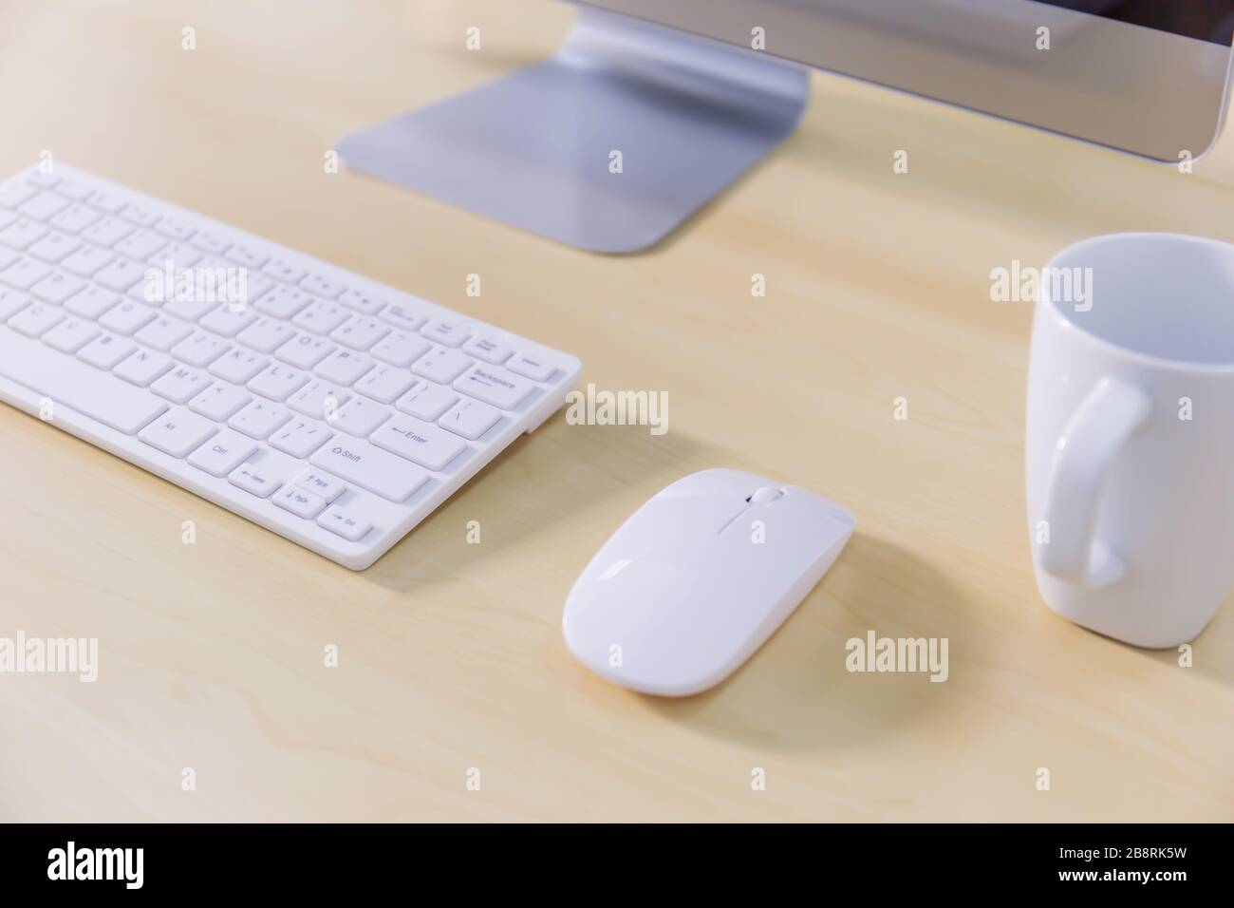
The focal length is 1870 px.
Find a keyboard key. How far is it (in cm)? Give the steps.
Pixel: (369, 467)
Endpoints: (317, 448), (422, 484)
Size in the image = √((422 - 317)² + (484 - 448)²) = 111 px
Actual size ≈ 3.8 cm
Depth = focal length · actual size / size in the image = 1870 · 3.8 / 111 = 64.0 cm
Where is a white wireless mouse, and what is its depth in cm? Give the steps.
Pixel: (700, 580)
Endpoints: (579, 657), (833, 501)
Size in the image = √((833 - 579)² + (657 - 501)²) = 298 px
Actual size ≈ 9.5 cm
Depth = focal length · actual size / size in the image = 1870 · 9.5 / 298 = 59.6 cm
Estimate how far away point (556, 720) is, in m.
0.582
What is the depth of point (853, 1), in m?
0.726
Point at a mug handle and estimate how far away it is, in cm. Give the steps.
Pixel: (1086, 482)
Endpoints: (1066, 578), (1111, 378)
Size in the image = √((1111 - 1066)² + (578 - 378)²) = 205 px
Actual size ≈ 6.1 cm
Depth = focal length · actual size / size in the image = 1870 · 6.1 / 205 = 55.6 cm
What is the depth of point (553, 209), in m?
0.814
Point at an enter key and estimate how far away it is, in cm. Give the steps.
Pixel: (419, 441)
Endpoints: (375, 431), (461, 452)
Size in the image = √((461 - 375)² + (452 - 431)²) = 89 px
Actual size ≈ 3.1 cm
Depth = focal length · actual size / size in the image = 1870 · 3.1 / 89 = 65.1 cm
